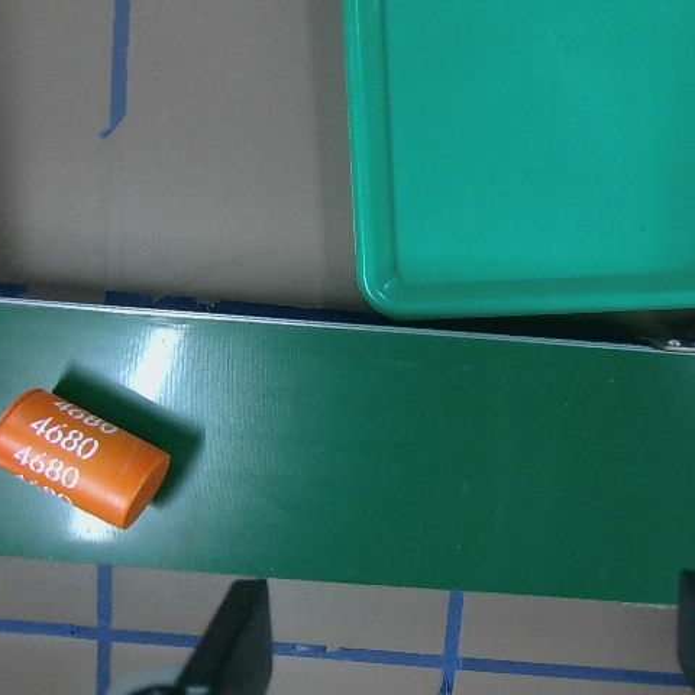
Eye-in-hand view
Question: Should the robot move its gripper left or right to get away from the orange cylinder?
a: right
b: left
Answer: a

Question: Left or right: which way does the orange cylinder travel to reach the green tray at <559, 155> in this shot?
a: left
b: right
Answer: b

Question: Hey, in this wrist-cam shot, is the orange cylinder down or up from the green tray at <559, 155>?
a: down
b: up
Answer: a

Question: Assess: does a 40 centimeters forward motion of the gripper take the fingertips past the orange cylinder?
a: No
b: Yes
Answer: b

